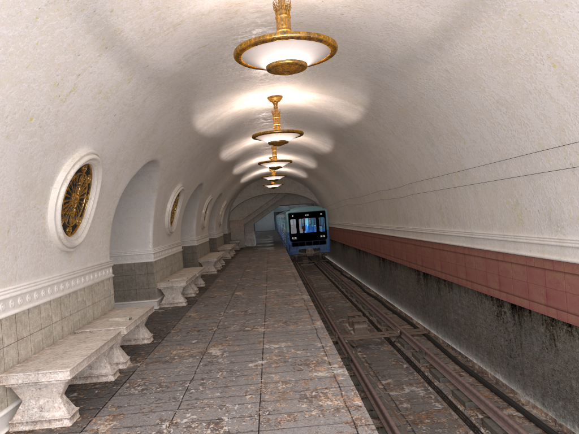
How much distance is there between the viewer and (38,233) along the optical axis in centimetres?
518

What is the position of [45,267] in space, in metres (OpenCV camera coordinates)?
(-2.61, 0.54, 5.37)

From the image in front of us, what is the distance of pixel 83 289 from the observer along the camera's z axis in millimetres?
6392

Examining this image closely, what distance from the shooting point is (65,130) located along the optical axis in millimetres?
5099

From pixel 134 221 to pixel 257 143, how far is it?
19.5ft

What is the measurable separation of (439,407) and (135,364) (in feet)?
13.7

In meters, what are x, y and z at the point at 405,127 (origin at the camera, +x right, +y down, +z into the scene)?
(2.00, -1.54, 8.66)

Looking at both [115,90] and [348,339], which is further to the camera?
[348,339]

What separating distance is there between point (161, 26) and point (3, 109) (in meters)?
1.84

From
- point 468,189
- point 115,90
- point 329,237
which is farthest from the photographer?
point 329,237

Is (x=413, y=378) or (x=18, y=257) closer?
(x=18, y=257)

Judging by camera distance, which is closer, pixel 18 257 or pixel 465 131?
pixel 18 257

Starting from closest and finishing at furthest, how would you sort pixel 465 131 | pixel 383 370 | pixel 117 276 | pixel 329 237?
pixel 465 131 < pixel 383 370 < pixel 117 276 < pixel 329 237

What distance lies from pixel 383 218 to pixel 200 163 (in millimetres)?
5190

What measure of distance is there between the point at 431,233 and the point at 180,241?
267 inches

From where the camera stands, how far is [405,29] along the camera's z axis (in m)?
5.61

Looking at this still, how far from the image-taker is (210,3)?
5.07m

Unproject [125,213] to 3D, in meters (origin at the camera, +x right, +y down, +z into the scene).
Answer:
(-3.32, -0.07, 10.15)

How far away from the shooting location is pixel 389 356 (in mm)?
9584

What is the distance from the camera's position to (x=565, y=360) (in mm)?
5732

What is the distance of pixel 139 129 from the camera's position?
707 cm

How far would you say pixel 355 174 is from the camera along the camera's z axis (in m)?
15.0

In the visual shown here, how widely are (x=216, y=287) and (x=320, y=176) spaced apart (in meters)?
9.43
